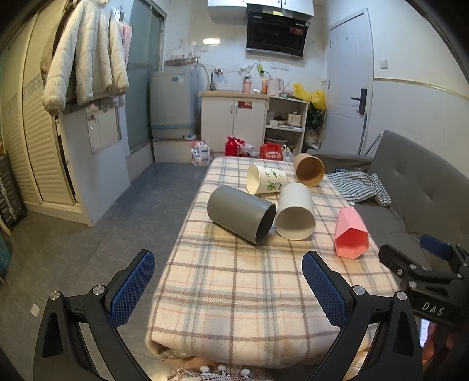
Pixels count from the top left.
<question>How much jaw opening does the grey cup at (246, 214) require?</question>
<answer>0.06 m</answer>
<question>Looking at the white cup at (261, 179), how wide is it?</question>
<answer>0.06 m</answer>
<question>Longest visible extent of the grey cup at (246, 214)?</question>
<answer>0.12 m</answer>
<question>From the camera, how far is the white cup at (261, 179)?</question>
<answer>0.39 m</answer>
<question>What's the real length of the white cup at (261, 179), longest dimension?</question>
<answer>0.10 m</answer>
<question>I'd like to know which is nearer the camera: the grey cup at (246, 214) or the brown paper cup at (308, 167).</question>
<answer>The grey cup</answer>
